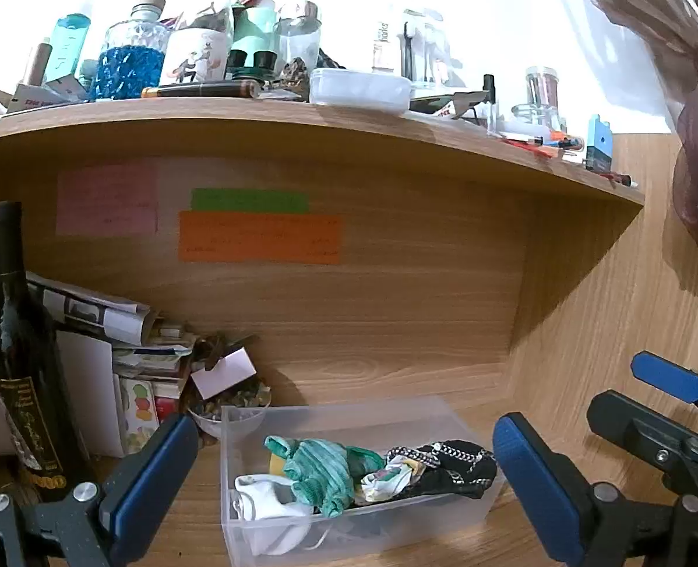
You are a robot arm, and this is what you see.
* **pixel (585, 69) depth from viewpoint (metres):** 0.409
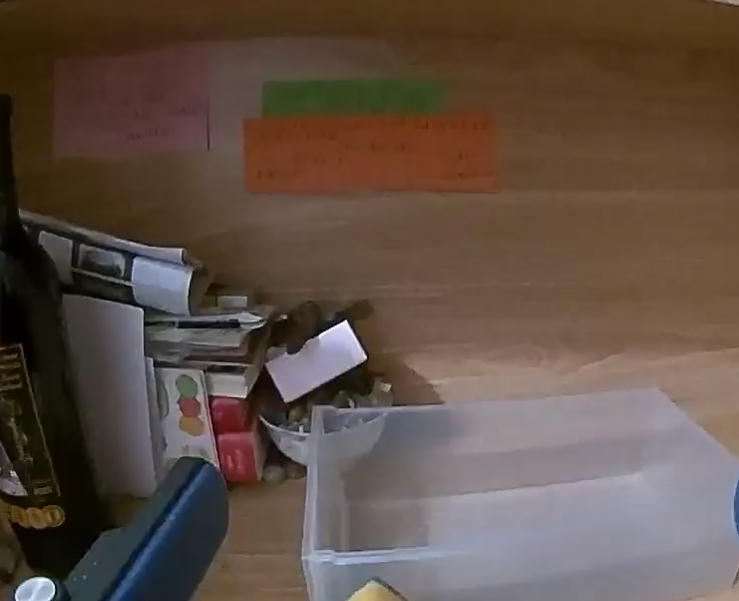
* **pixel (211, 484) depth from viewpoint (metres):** 0.106
